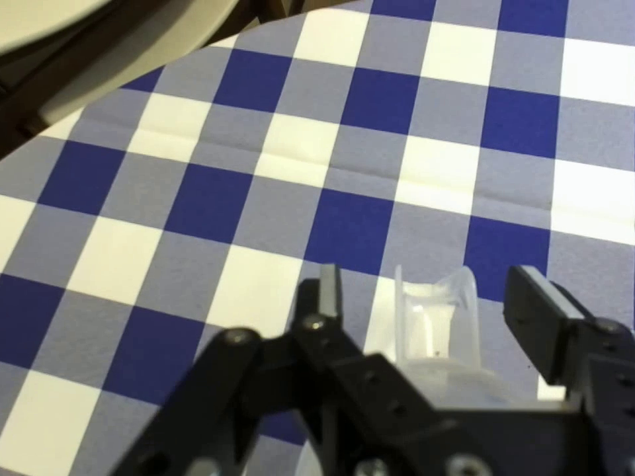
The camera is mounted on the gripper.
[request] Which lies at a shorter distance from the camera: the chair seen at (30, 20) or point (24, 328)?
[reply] For the chair seen at (30, 20) versus point (24, 328), closer to the camera is point (24, 328).
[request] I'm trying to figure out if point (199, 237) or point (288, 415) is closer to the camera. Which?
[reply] The nearer to the camera, of point (199, 237) and point (288, 415), is point (288, 415).
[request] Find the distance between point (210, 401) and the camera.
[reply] Point (210, 401) appears at a camera distance of 9.6cm.
